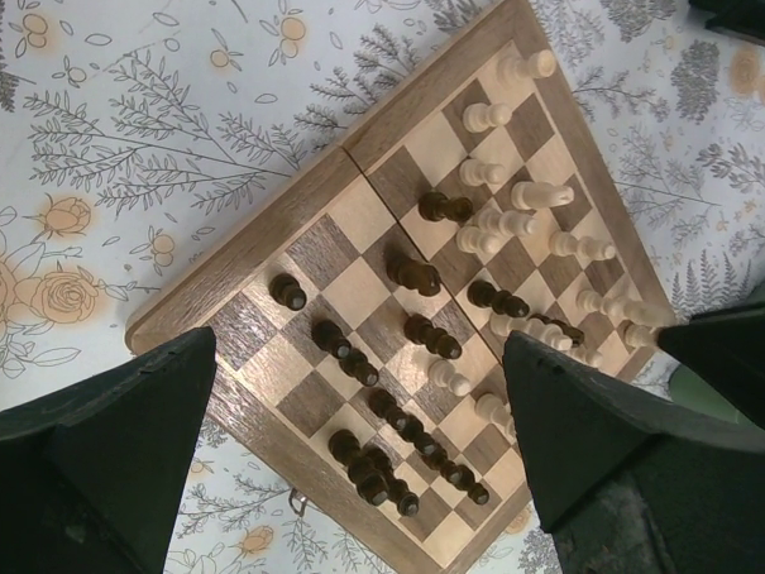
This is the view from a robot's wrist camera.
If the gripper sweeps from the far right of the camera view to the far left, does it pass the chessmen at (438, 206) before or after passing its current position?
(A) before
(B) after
A
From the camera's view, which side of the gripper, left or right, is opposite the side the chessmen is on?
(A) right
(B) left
B
